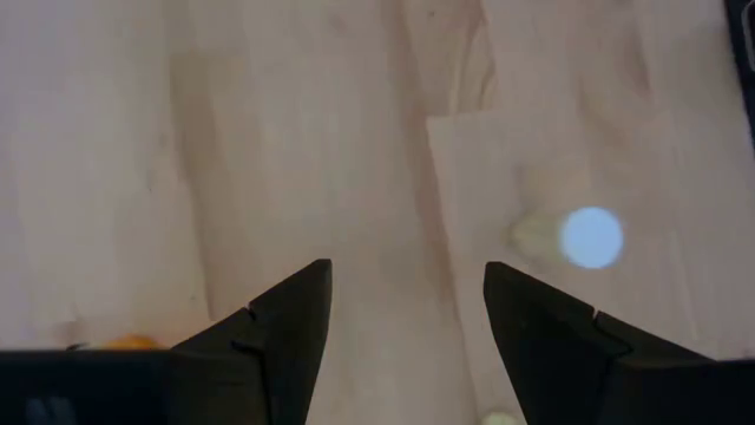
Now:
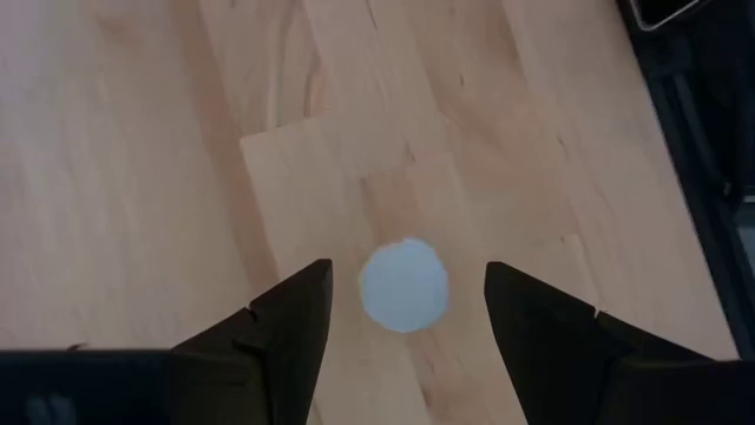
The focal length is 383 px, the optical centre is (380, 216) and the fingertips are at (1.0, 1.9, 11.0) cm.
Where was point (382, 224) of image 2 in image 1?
[530, 207]
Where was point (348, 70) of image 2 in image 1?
[516, 76]
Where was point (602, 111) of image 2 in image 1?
[710, 132]
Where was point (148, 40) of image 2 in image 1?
[361, 33]
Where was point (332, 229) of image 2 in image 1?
[492, 206]
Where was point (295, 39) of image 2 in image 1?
[477, 46]
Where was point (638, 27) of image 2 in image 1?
[750, 67]
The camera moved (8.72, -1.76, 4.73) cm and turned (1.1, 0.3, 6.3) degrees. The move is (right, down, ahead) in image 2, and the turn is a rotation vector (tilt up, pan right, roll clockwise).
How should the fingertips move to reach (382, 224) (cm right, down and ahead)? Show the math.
Match in image 1: (530, 207)
Lens distortion: small
Without the rotation = (530, 207) rotated by (-1.1, -0.3, -6.3) degrees = (526, 198)
Shift in x = 526 − 382 = 144 px
Pixels from centre = 526 − 380 = 146 px
Depth = (focal length × move right − pixels from centre × move ahead) ÷ shift = (383 × 8.72 − 146 × 4.73) ÷ 144 = (3339.76 − 690.58) ÷ 144 = 2649.18 ÷ 144 = 18.4 cm
Right of the camera = (x − centre x) × depth ÷ focal length = (382 − 380) × 18.4 ÷ 383 = 0.1 cm
Down from the camera = (y − centre y) × depth ÷ focal length = (224 − 216) × 18.4 ÷ 383 = 0.4 cm
From the fingertips = (right, down, depth) − fingertips = (0.1, 0.4, 18.4) − (1.0, 1.9, 11.0) = (-0.9, -1.5, 7.4) cm
Is that point where the fingertips would close? no
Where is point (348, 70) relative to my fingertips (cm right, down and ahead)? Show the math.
Match in image 1: (516, 76)
Lens distortion: small
Without the rotation = (516, 76) rotated by (-1.1, -0.3, -6.3) degrees = (497, 71)
Shift in x = 497 − 348 = 149 px
Pixels from centre = 497 − 380 = 117 px
Depth = (focal length × move right − pixels from centre × move ahead) ÷ shift = (383 × 8.72 − 117 × 4.73) ÷ 149 = (3339.76 − 553.41) ÷ 149 = 2786.35 ÷ 149 = 18.7 cm
Right of the camera = (x − centre x) × depth ÷ focal length = (348 − 380) × 18.7 ÷ 383 = -1.6 cm
Down from the camera = (y − centre y) × depth ÷ focal length = (70 − 216) × 18.7 ÷ 383 = -7.1 cm
From the fingertips = (right, down, depth) − fingertips = (-1.6, -7.1, 18.7) − (1.0, 1.9, 11.0) = (-2.6, -9.0, 7.7) cm
Is that point where the fingertips would close? no
